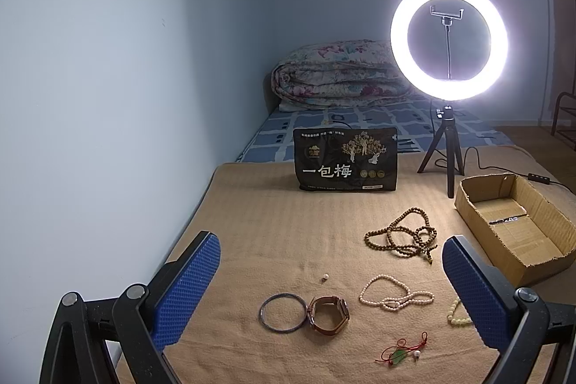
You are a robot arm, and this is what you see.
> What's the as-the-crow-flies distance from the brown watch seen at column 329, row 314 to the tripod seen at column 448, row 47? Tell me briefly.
Approximately 54.6 cm.
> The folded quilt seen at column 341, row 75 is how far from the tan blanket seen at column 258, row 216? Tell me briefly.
Around 91.8 cm.
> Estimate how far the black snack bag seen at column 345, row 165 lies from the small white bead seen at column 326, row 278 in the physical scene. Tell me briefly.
My estimate is 28.3 cm.
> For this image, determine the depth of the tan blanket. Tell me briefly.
It's roughly 55.9 cm from the lens.
